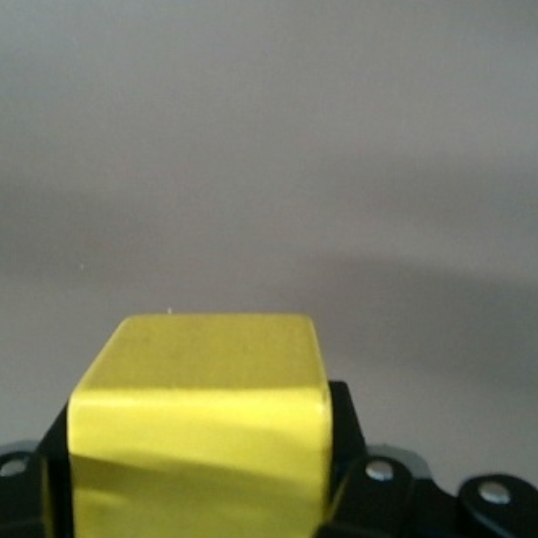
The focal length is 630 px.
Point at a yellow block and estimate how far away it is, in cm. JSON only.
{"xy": [199, 418], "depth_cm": 11.7}
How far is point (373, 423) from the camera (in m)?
0.36
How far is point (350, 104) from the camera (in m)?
0.32
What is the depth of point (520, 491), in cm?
10.4
